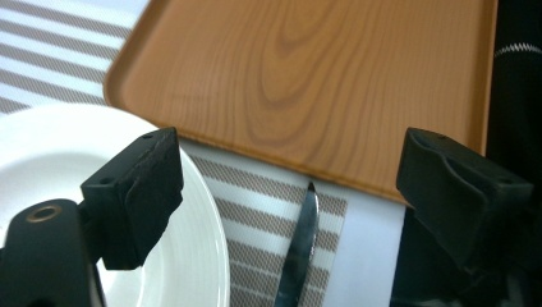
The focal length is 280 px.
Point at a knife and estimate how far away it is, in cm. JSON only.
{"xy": [298, 250], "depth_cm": 17.0}
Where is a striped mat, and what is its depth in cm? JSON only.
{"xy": [269, 216], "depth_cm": 18.1}
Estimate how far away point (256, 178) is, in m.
0.190
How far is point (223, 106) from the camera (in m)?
0.205
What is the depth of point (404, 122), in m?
0.195
